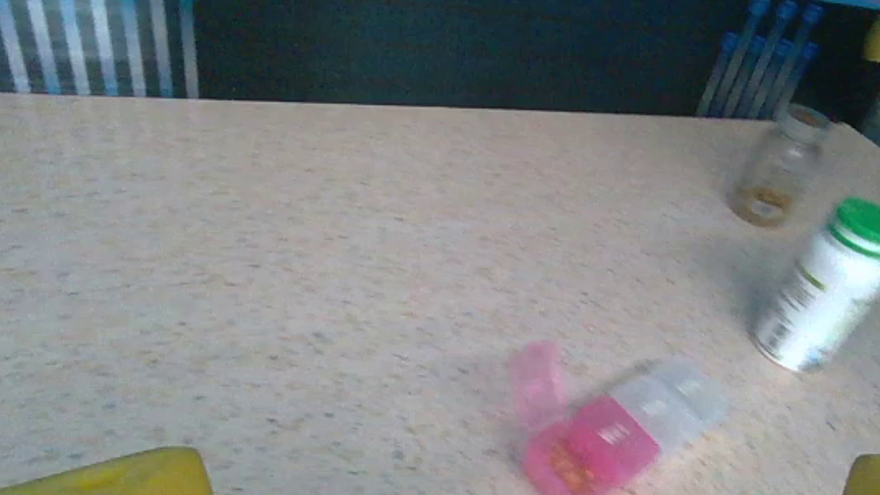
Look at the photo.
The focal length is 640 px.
Question: Would the green cap at pixel [869, 226] be right of centre in a horizontally flipped copy of this image?
A: no
B: yes
Answer: A

Question: If this photo were flipped left-to-right, on which side would the pill box at pixel [614, 431] appear, right or left?
A: right
B: left
Answer: B

Question: For a narrow frame that holds only half the photo, right or left, which half should go in so the part of the pill box at pixel [614, 431] is included?
A: right
B: left
Answer: A

